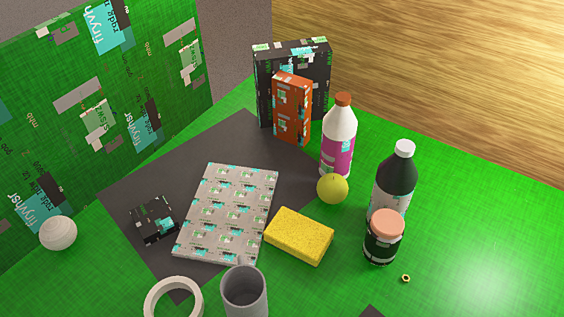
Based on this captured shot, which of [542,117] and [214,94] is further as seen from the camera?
[214,94]

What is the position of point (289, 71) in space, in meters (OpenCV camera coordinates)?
(0.015, -0.193, 0.901)

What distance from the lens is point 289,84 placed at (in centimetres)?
84.6

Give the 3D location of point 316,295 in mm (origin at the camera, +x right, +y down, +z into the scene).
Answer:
(60, 238, 720)

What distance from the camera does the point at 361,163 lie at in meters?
0.928

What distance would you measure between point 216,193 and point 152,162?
0.191 m

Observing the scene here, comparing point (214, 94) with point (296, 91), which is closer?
point (296, 91)

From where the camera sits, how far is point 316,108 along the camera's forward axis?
996 millimetres

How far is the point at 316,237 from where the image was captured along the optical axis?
760mm

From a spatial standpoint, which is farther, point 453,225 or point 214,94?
point 214,94

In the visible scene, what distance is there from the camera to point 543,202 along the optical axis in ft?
2.795

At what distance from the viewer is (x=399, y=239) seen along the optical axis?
0.698 m

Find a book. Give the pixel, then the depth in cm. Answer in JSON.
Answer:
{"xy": [227, 215], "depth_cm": 82.1}

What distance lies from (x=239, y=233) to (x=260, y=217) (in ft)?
0.172

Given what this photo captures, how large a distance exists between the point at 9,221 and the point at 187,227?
1.694 feet

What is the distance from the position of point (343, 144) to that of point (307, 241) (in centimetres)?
20.1

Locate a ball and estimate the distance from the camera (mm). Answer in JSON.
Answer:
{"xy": [57, 233], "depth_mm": 740}

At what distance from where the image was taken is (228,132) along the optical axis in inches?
39.40

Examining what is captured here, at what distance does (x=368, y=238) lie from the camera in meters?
0.720
